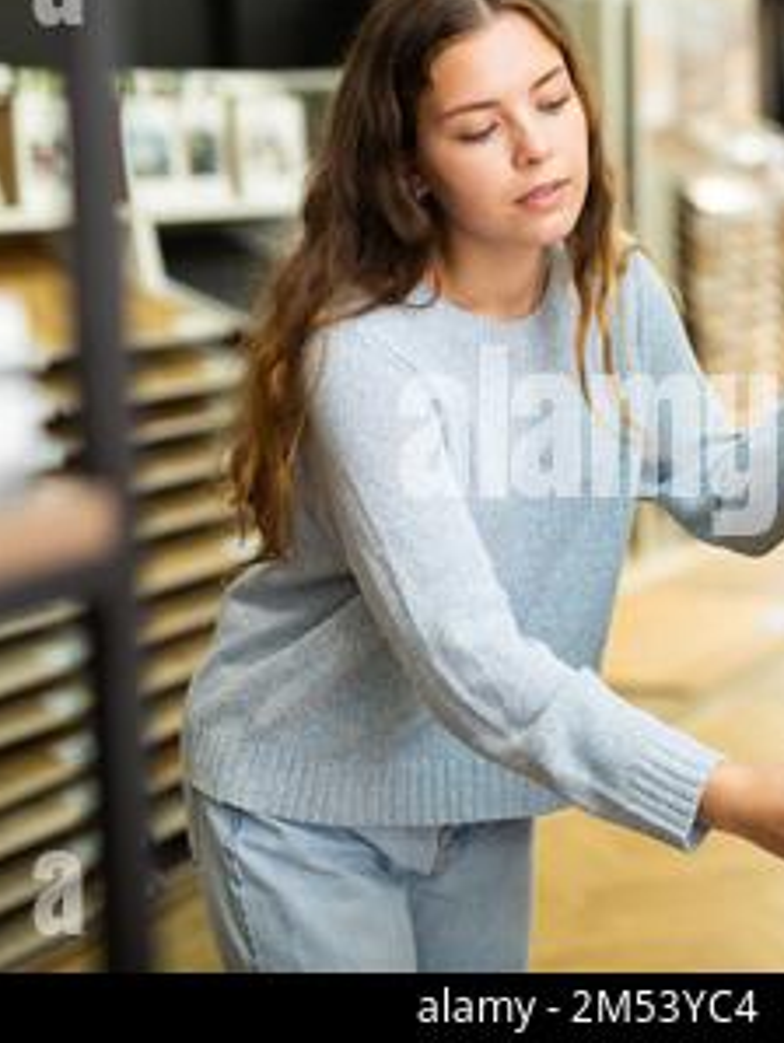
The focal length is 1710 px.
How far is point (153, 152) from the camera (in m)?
3.322
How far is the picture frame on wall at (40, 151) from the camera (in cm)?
277.3
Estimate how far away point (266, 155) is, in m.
3.562
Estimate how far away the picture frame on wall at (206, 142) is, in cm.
342.2
